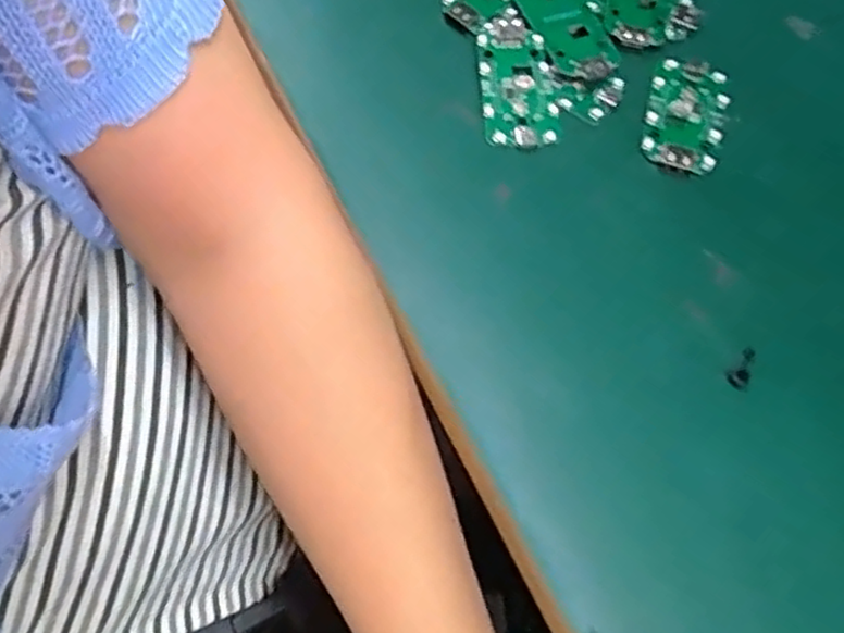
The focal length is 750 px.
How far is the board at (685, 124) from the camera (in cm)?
32.1
